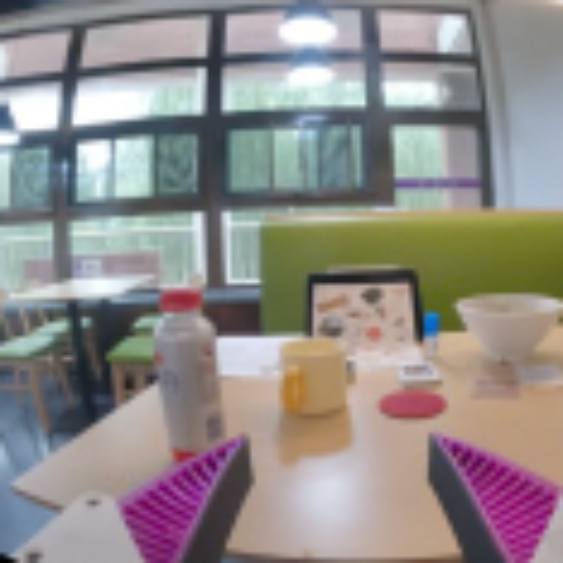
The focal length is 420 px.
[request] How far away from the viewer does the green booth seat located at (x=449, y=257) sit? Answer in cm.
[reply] 134 cm
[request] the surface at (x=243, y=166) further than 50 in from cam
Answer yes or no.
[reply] yes
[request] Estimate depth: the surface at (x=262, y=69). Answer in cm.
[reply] 314 cm
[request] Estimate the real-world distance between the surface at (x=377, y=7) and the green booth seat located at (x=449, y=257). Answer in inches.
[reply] 112 in
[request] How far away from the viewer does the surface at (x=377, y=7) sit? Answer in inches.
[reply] 119 in
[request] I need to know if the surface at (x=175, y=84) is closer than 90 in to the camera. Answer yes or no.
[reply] no
